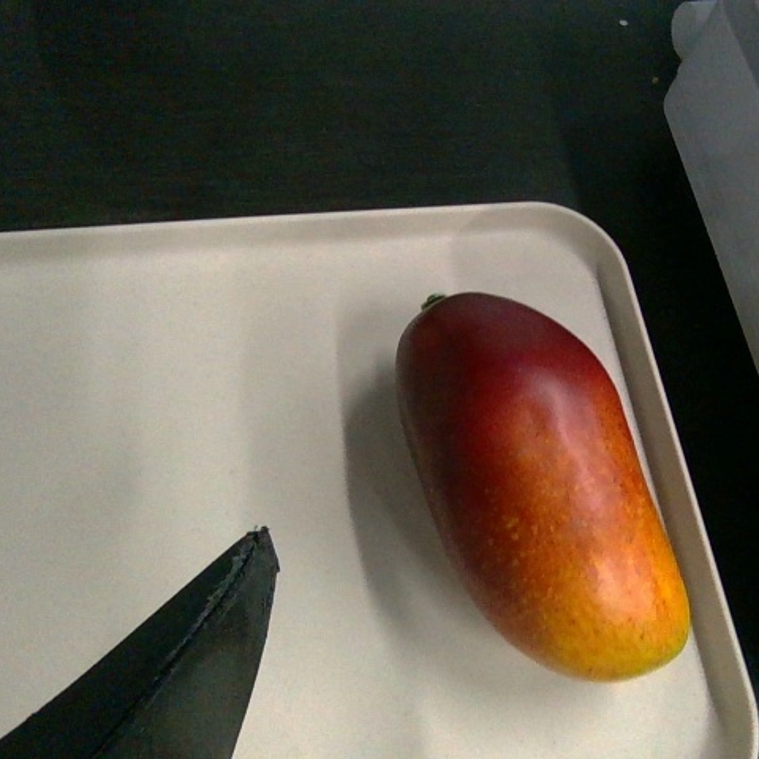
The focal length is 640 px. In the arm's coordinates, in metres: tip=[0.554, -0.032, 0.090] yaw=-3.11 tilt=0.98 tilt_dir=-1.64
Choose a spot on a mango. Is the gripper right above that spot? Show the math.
Mango: pixel (538, 481)
Where the gripper would land: (478, 593)
Error right in the image ≈ 0.012 m
Error up in the image ≈ 0.023 m
Image right, in the arm's axes = (cos(yaw), sin(yaw)) = (cos(-3.11), sin(-3.11)) = (-1.000, -0.032)
Image up, in the arm's axes = (-sin(yaw), cos(yaw)) = (0.032, -1.000)
Move = error right × image right + error up × image up = 0.012 × (-1.000, -0.032) + 0.023 × (0.032, -1.000) = (-0.011, -0.023) m
Goal = tip + move = (0.554, -0.032) + (-0.011, -0.023) = (0.543, -0.055) m
Length of the move = √((-0.011)² + (-0.023)²) = 0.025 m
Lined up (within 0.02 m)? 0.025 ≥ 0.02, so no
